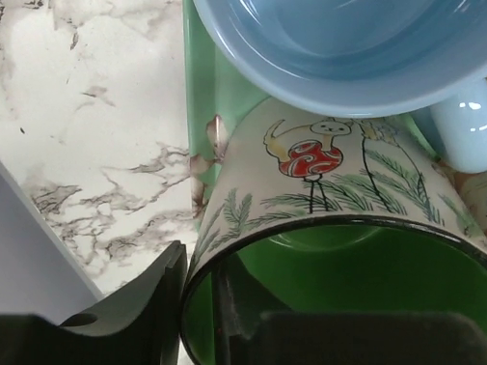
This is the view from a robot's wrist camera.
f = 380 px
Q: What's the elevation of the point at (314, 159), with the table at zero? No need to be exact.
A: 0.08 m
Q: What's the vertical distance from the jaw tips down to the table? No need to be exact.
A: 0.08 m
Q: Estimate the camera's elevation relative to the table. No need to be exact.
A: 0.19 m
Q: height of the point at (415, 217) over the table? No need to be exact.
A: 0.11 m
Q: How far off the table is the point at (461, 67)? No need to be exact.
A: 0.09 m
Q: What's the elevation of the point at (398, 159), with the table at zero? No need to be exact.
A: 0.08 m
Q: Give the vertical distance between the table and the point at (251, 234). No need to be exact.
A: 0.11 m
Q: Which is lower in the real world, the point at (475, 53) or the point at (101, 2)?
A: the point at (101, 2)
